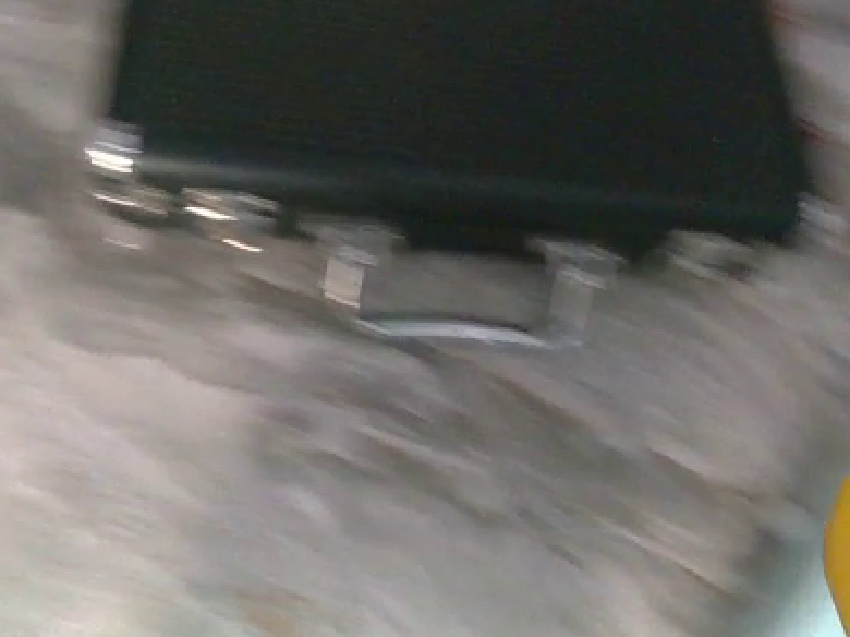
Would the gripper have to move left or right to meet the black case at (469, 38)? right
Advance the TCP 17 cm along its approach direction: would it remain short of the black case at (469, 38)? yes
